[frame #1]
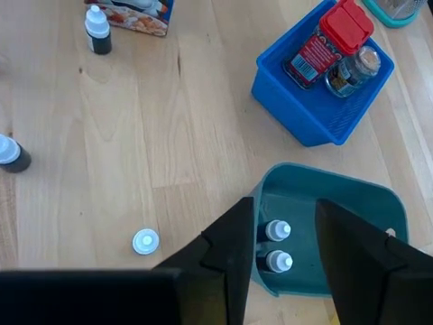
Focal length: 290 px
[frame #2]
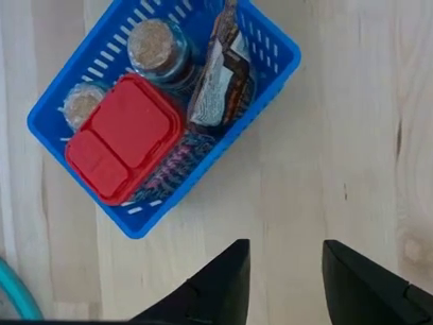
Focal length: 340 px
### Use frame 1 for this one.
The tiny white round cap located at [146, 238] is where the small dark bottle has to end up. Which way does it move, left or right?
Right

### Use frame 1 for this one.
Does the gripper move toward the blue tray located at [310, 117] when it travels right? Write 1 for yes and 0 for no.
1

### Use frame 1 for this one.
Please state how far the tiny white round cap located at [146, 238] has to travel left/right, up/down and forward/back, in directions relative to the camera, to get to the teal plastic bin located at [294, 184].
Right: 111 mm / up: 31 mm / forward: 77 mm

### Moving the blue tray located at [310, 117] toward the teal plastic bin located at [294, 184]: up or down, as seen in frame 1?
Down

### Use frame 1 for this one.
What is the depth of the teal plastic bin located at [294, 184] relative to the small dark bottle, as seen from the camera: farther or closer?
Farther

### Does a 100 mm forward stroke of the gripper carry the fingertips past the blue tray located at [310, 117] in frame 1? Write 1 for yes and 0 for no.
0

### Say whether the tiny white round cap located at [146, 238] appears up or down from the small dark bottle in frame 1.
Down

